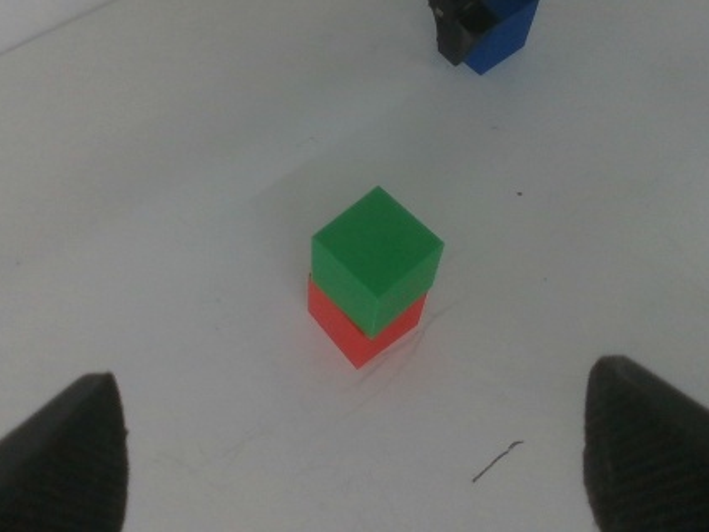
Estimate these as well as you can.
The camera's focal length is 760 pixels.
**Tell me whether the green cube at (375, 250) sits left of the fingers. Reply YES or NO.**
NO

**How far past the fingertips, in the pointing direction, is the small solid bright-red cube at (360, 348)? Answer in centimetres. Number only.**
29

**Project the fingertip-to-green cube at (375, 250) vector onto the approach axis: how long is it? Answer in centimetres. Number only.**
25

